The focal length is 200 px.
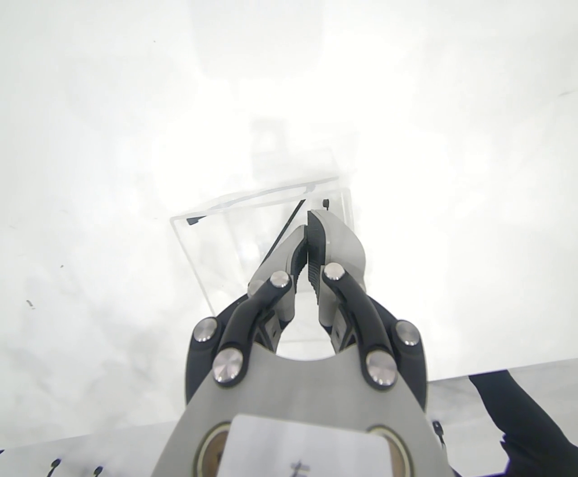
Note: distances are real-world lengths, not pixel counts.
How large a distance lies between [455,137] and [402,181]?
36mm

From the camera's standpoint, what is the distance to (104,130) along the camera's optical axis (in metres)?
0.132

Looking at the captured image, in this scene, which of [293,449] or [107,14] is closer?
[293,449]

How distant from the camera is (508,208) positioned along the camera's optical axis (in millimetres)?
126

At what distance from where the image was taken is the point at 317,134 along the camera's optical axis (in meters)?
0.121

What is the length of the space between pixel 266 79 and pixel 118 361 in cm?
31.9

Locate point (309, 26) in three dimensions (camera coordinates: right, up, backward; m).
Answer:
(0.002, 0.100, -0.102)

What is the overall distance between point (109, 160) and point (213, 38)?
0.352 ft

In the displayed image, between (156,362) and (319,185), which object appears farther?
(156,362)

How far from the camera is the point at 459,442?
51.34 inches

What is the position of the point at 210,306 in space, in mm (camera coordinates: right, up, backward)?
(-86, -75, -181)

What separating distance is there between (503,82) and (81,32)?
0.232 meters

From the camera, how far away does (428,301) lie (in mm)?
156

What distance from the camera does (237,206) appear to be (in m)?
0.143

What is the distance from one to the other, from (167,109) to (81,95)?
56 mm

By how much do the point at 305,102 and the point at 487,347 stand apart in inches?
9.21

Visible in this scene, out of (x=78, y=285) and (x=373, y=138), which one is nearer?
(x=373, y=138)

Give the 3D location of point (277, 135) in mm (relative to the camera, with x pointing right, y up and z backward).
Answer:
(-18, 54, -123)

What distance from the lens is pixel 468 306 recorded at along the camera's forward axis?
0.506ft

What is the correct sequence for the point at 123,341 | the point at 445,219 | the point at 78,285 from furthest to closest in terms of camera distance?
the point at 123,341, the point at 78,285, the point at 445,219

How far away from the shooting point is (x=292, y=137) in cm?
12.3

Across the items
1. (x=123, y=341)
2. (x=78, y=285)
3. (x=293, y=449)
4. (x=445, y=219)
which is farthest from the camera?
(x=123, y=341)

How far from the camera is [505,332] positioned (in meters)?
0.159
